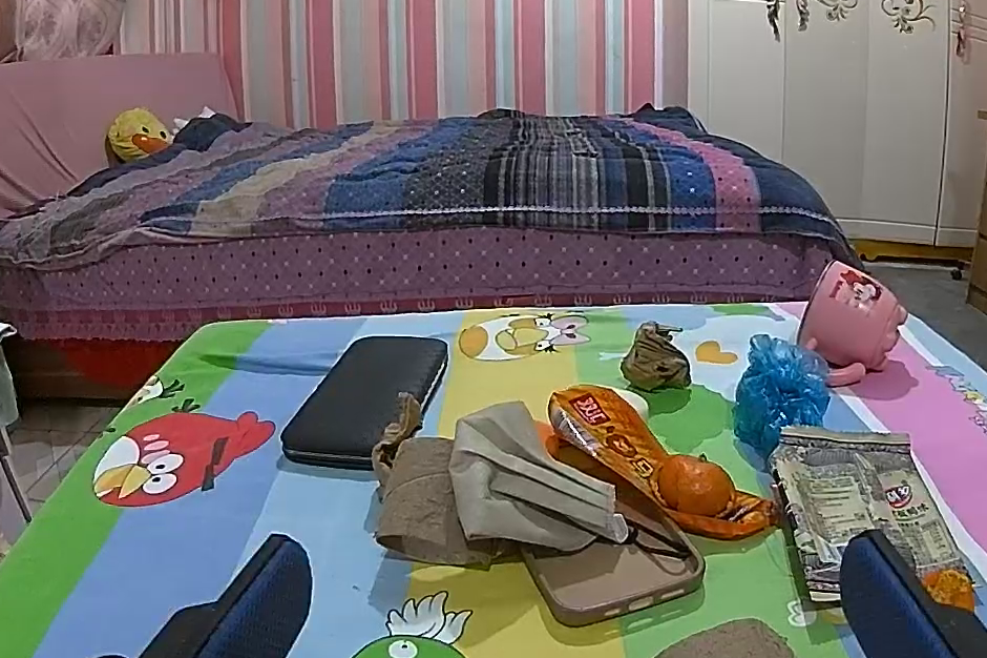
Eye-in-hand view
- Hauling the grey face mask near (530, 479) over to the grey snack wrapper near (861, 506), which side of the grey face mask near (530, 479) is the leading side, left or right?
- Right
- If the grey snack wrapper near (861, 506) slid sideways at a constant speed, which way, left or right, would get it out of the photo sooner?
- Right
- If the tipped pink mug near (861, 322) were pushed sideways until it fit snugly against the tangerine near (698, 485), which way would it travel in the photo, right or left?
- Left
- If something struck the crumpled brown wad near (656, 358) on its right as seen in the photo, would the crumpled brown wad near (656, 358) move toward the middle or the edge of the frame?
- The middle
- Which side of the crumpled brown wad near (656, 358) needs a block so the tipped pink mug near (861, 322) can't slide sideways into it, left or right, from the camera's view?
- Right
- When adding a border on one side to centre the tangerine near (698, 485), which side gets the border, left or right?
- Right
